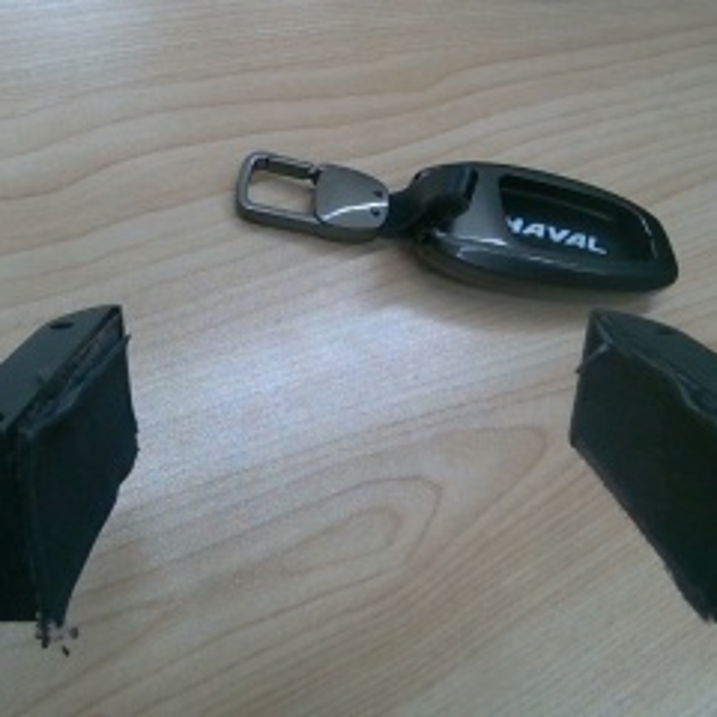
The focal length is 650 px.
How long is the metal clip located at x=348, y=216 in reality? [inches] 1.7 in.
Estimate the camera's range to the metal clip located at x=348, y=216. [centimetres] 17.8 cm.
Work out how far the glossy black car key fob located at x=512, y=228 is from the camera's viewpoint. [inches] 7.1 in.
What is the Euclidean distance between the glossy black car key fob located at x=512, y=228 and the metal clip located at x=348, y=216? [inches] 1.8 in.
